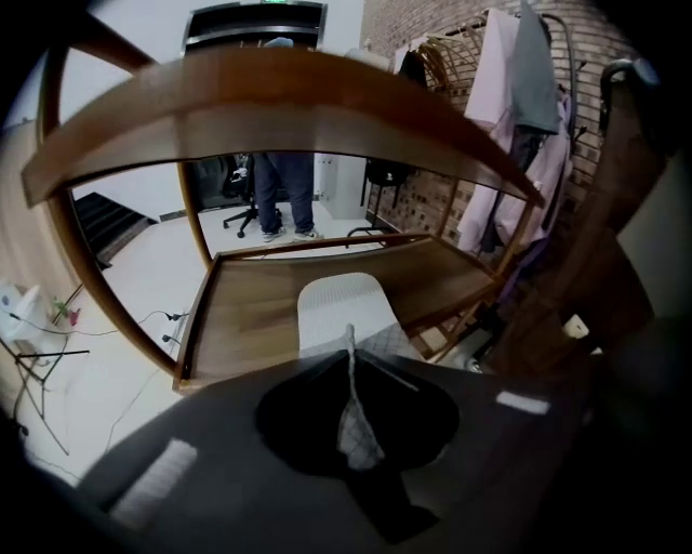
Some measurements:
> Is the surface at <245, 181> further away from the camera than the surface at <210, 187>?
No.
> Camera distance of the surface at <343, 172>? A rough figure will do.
1497 millimeters.
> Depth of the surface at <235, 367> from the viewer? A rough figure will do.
153 millimeters.
